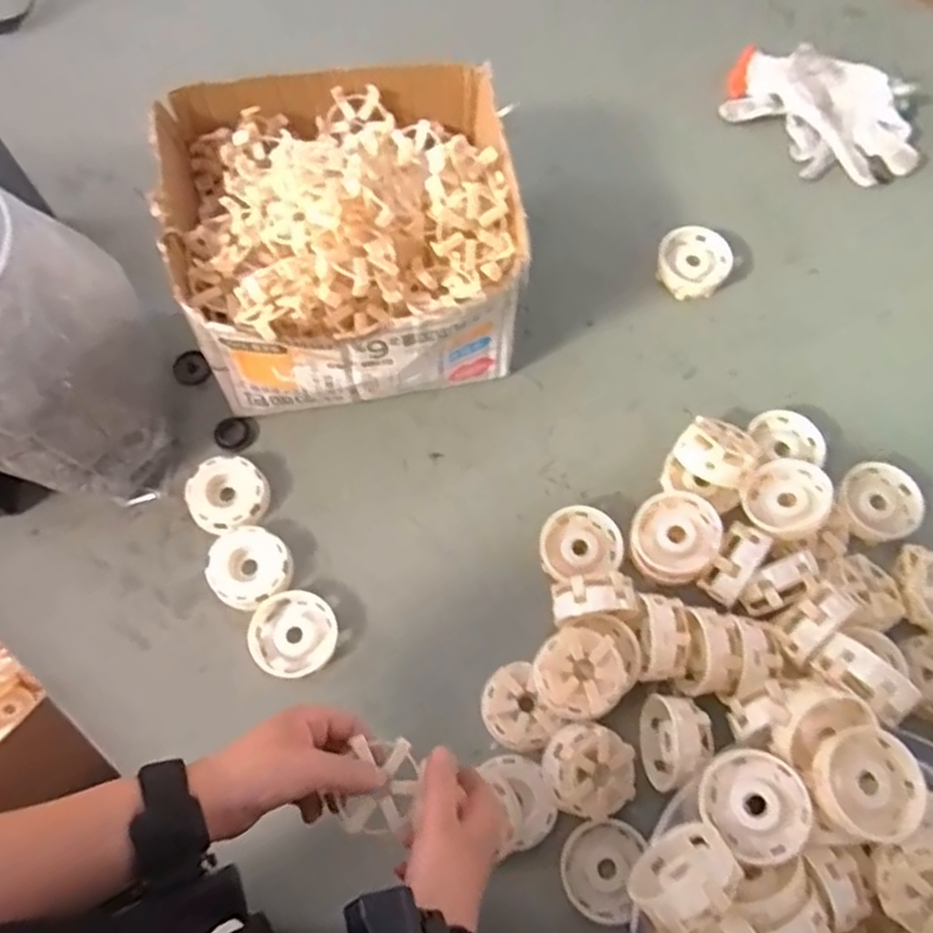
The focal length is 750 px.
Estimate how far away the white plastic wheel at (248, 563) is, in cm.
63.0
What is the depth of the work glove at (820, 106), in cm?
81.6
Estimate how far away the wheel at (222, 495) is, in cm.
64.8
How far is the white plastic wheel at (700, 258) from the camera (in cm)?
74.7
